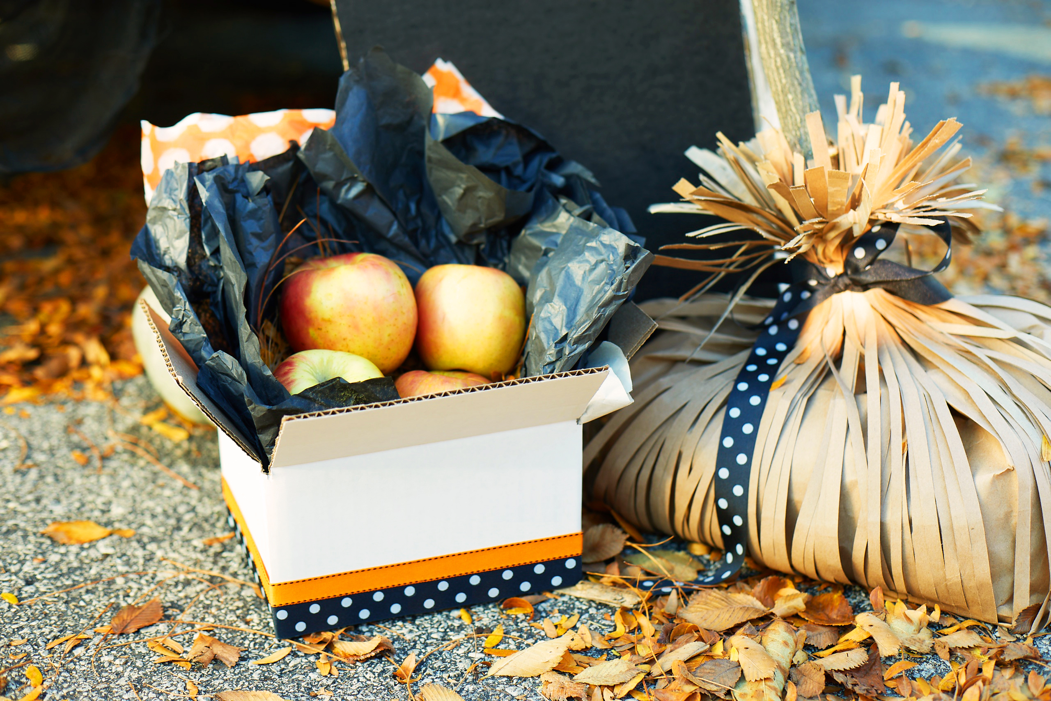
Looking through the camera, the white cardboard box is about 59 centimetres away.
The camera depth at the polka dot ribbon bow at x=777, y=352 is 68 centimetres.
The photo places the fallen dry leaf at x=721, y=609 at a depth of 61 centimetres.
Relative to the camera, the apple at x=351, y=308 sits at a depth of 65 centimetres.
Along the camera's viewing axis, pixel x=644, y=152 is 84 centimetres out.
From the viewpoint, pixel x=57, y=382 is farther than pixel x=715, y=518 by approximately 25 centimetres.
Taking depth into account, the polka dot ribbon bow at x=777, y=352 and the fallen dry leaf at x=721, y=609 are 16 centimetres apart.
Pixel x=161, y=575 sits 66 centimetres from the camera.
